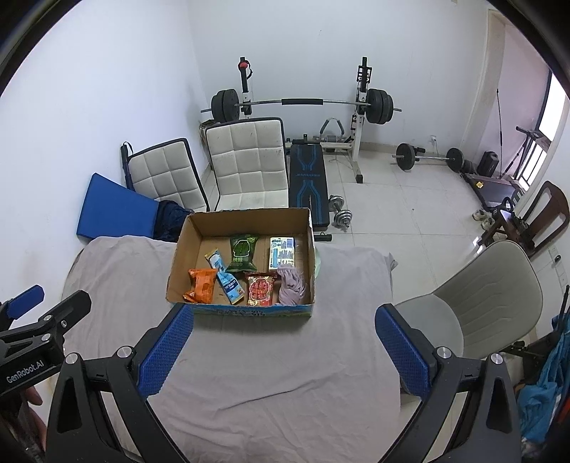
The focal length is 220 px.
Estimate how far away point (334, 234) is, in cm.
153.2
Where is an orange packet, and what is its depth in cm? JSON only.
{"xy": [201, 283], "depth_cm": 51.5}
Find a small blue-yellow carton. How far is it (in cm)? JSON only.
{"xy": [281, 251], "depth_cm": 54.8}
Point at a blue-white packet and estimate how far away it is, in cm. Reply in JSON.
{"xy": [224, 274], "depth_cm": 55.2}
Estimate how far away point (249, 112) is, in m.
1.649
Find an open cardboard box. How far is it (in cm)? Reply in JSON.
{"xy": [178, 256], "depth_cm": 51.0}
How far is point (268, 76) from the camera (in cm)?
155.5
